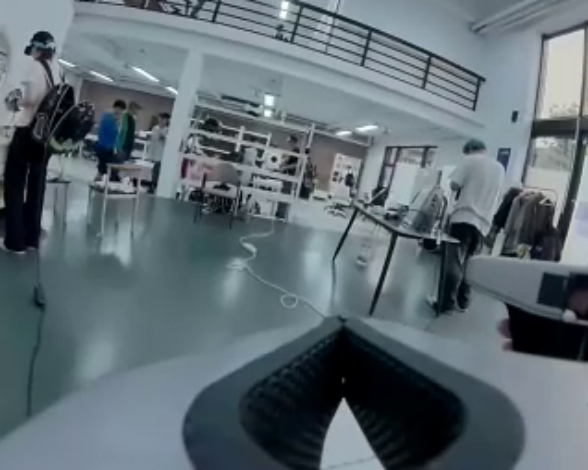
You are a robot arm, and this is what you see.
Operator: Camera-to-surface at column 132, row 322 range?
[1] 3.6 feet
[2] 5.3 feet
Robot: 2
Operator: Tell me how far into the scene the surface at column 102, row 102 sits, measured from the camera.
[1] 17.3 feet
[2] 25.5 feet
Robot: 2
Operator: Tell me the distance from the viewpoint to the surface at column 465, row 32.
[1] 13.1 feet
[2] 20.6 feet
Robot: 1
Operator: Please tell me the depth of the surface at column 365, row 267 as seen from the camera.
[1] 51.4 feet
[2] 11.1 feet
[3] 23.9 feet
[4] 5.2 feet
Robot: 2
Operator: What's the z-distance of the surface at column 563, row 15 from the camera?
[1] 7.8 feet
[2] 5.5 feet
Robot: 1
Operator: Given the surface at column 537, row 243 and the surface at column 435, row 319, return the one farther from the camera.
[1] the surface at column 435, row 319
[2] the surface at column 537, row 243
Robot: 2
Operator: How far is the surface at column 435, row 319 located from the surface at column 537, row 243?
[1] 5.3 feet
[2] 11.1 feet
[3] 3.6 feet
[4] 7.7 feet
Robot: 4
